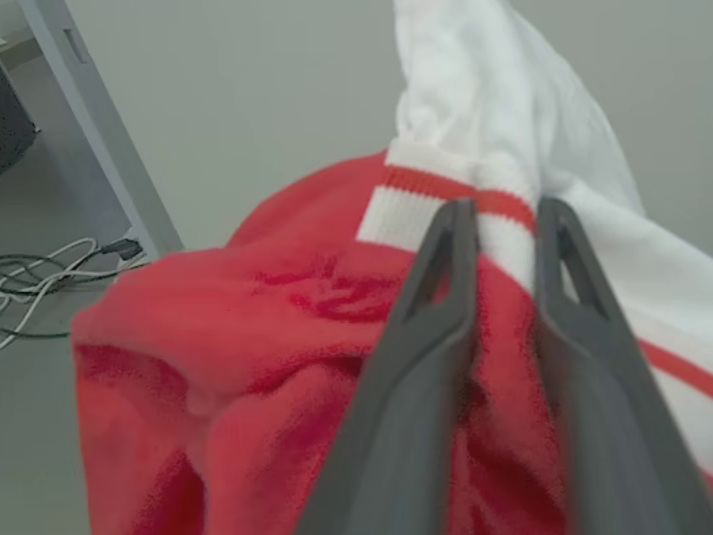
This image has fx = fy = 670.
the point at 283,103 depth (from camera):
629 mm.
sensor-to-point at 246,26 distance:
591 mm.
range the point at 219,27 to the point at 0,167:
1449 mm.
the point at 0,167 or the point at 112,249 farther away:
The point at 0,167.
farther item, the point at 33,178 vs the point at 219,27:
The point at 33,178.
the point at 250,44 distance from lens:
600 mm.
